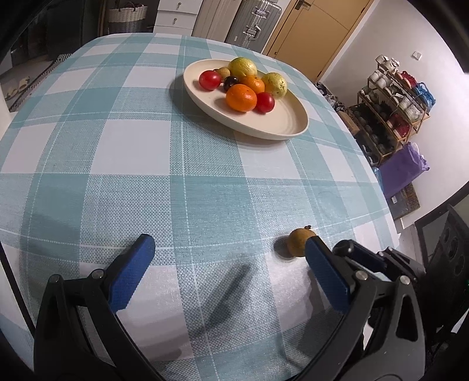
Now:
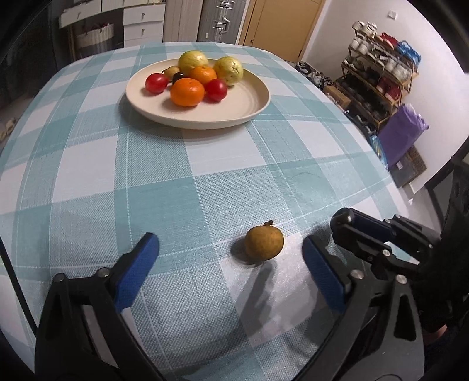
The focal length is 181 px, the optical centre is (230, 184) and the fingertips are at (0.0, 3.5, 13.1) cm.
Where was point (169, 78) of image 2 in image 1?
[222, 79]
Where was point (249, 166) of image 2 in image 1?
[288, 177]
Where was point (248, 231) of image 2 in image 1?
[292, 231]
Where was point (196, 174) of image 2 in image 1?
[248, 176]
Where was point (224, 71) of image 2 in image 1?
[272, 86]
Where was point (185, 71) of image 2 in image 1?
[237, 76]
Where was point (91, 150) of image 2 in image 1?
[141, 129]
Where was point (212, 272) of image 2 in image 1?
[259, 263]
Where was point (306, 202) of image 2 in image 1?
[327, 216]
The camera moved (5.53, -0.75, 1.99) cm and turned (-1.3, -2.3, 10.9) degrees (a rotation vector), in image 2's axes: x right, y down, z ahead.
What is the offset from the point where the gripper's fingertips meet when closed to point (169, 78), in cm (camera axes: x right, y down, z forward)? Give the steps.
Match in image 1: (222, 79)
Lens distortion: too large to triangulate
Depth ≈ 23.4 cm
Right of the camera ≈ -9.3 cm
Down from the camera ≈ -16.3 cm
Offset = (right, down, depth) - fingertips = (-9.3, -16.3, 23.4) - (0.0, 3.5, 13.1) = (-9.3, -19.8, 10.3) cm
Is that point where the fingertips would close? no
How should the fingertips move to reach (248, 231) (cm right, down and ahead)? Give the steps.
Match in image 1: (292, 231)
Lens distortion: too large to triangulate
Depth ≈ 12.9 cm
Right of the camera ≈ 1.3 cm
Down from the camera ≈ 3.5 cm
Offset = (right, down, depth) - fingertips = (1.3, 3.5, 12.9) - (0.0, 3.5, 13.1) = (1.3, 0.0, -0.2) cm
Is that point where the fingertips would close? yes
